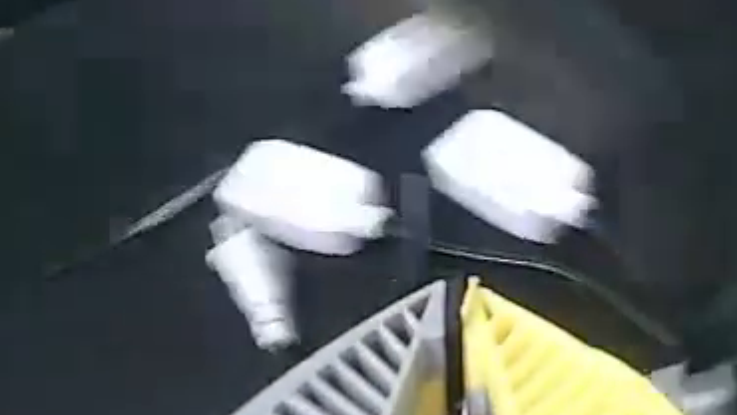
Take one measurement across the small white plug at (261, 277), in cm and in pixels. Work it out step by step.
Actual span ≈ 2.2 cm
Edges: (232, 295), (288, 261)
Span in pixels = √((288 - 232)² + (295 - 261)²) = 66 px
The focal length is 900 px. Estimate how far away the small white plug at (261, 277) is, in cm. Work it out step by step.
Distance from the camera = focal length · actual span / span in pixels = 900 · 2.2 / 66 = 30.0 cm
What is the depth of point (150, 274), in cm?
32.6
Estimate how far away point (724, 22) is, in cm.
36.2
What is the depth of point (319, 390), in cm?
9.8
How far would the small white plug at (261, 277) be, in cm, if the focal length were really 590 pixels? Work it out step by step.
Distance from the camera = focal length · actual span / span in pixels = 590 · 2.2 / 66 = 19.7 cm
